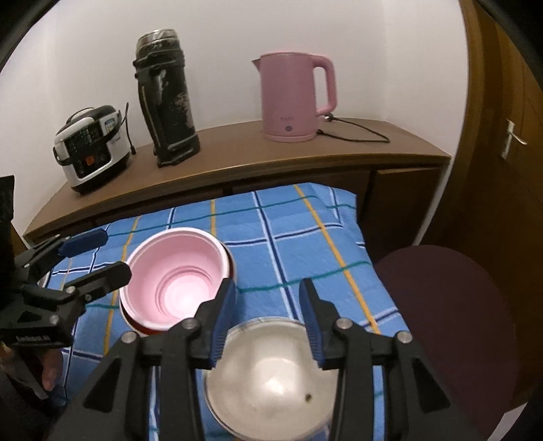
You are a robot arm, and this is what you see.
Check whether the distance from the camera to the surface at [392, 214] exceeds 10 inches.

yes

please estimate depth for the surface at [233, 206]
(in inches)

I'd estimate 14.2 inches.

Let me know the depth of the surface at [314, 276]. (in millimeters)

About 244 millimeters.

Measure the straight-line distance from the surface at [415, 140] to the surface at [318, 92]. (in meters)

roughly 0.397 meters

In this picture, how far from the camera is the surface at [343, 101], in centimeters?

67.5 centimeters.

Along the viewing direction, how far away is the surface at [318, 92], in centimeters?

Depth: 63.8 centimeters.

